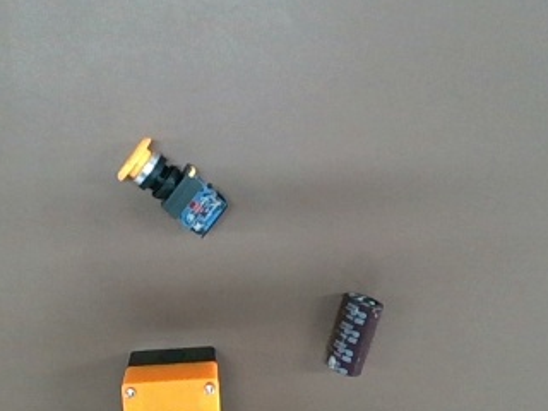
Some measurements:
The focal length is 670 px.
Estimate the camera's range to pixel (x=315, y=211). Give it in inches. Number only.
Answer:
20.9
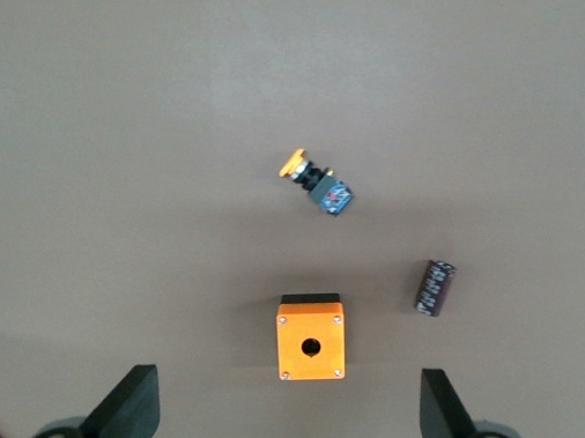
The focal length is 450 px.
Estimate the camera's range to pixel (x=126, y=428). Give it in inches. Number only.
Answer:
5.1
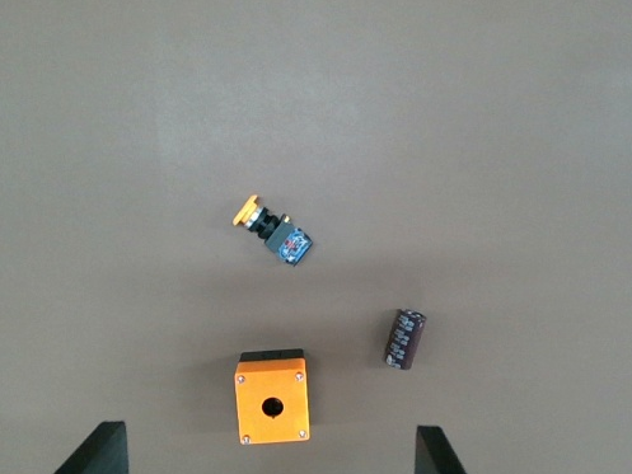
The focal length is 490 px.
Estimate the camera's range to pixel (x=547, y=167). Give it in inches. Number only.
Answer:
21.3
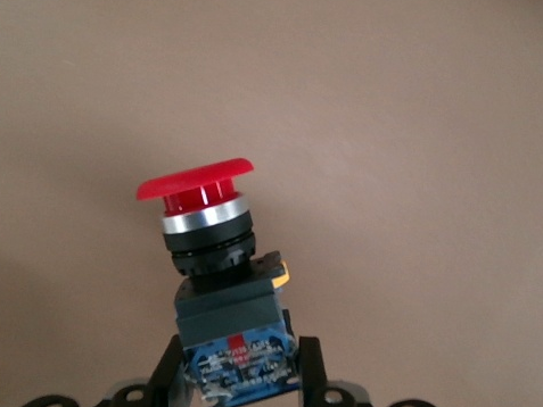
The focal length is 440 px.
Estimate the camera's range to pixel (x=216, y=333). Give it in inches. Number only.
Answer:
5.5
